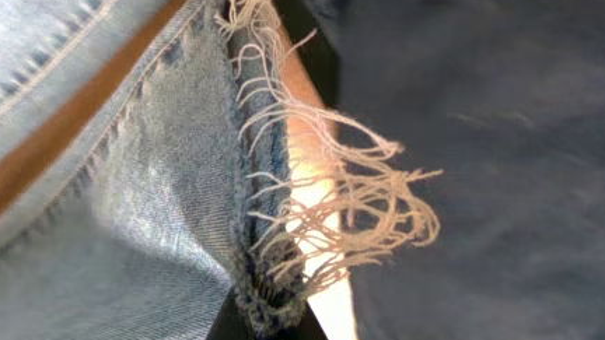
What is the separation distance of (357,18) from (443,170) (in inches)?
3.55

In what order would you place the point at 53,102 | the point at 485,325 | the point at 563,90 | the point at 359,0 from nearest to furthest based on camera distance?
the point at 359,0, the point at 563,90, the point at 53,102, the point at 485,325

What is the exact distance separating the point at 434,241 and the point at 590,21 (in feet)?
0.423

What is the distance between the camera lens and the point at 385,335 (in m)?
0.286

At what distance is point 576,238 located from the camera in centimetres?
26.5

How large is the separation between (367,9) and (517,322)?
0.672ft

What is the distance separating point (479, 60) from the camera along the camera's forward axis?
21.3 centimetres

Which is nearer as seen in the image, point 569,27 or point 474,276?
point 569,27

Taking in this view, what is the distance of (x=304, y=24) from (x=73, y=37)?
130 millimetres

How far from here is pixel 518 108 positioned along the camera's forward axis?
226 millimetres

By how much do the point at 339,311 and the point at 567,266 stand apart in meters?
0.131

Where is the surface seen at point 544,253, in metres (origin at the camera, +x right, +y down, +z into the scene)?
(0.133, 0.046, 0.266)

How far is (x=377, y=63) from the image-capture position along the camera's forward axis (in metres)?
0.207

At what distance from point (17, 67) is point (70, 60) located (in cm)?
3.2

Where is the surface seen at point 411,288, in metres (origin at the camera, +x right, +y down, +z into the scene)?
(0.062, 0.069, 0.272)

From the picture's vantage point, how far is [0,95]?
249 millimetres

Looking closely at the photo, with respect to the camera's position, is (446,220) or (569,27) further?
(446,220)

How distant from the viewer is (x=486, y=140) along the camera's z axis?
23.2 centimetres

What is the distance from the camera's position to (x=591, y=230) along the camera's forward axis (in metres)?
0.264

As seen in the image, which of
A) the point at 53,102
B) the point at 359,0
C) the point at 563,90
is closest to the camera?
the point at 359,0

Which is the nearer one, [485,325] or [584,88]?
[584,88]

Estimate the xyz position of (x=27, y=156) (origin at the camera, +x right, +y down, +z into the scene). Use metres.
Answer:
(-0.164, -0.008, 0.257)

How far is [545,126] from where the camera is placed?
0.763 feet
